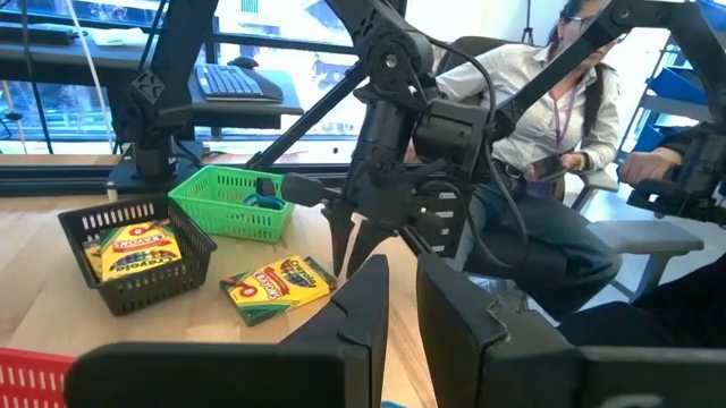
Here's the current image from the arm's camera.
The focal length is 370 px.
How far laterally do the gripper fingers have to travel to be aligned with the yellow box @ (140, 247), in cm? Use a full sentence.
The TCP must translate sideways to align with the yellow box @ (140, 247), by 25.5 cm left.
How far should I advance the hand so its fingertips are level with the yellow-and-green crayon box @ (273, 289), in cm? Use a full sentence.
In the gripper's forward direction, the gap from the tips to the yellow-and-green crayon box @ (273, 289) measures 24.4 cm.
Current distance from fingertips to the red basket @ (31, 370), in cm? Use a full sentence.
Measured from the fingertips, the red basket @ (31, 370) is 28.7 cm away.
In the image, to point at the yellow-and-green crayon box @ (273, 289), up or down for the end effector? Use a full sentence.
For the jaws to point directly at the yellow-and-green crayon box @ (273, 289), the camera frame direction is down.
Left of the end effector or right of it, where's the yellow-and-green crayon box @ (273, 289)? Use a full sentence.
In this image, the yellow-and-green crayon box @ (273, 289) sits on the gripper's left.
